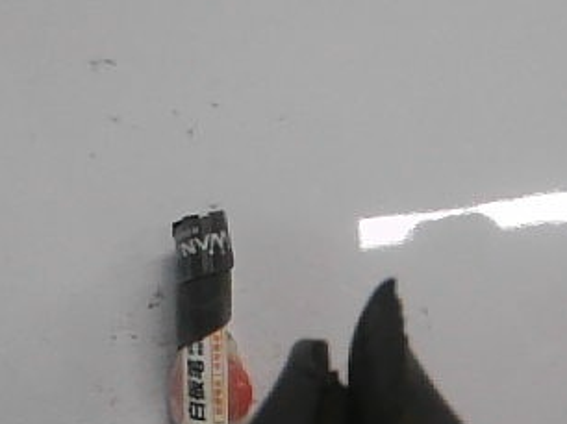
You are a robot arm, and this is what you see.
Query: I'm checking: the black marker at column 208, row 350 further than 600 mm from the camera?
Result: Nope
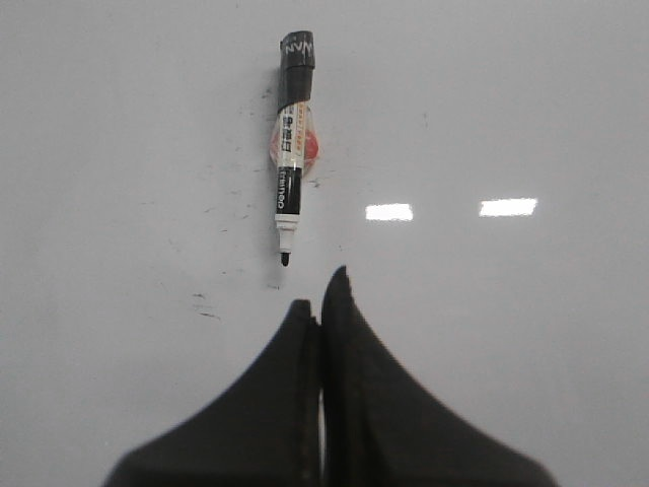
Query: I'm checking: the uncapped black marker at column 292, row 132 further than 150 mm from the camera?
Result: Yep
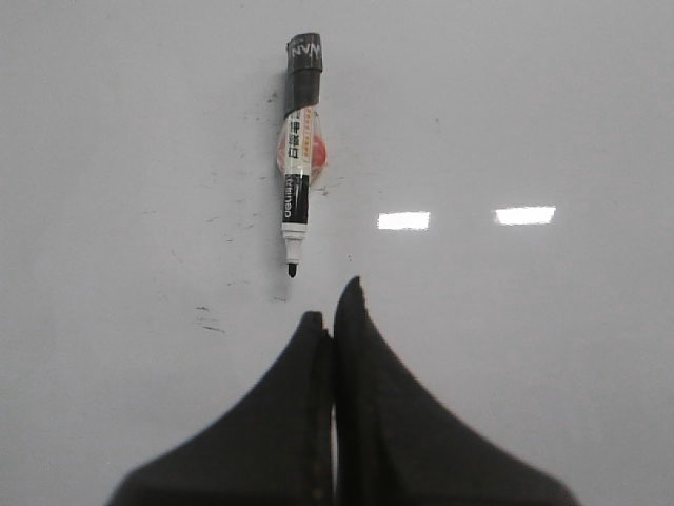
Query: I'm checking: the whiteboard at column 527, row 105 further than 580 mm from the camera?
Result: Nope
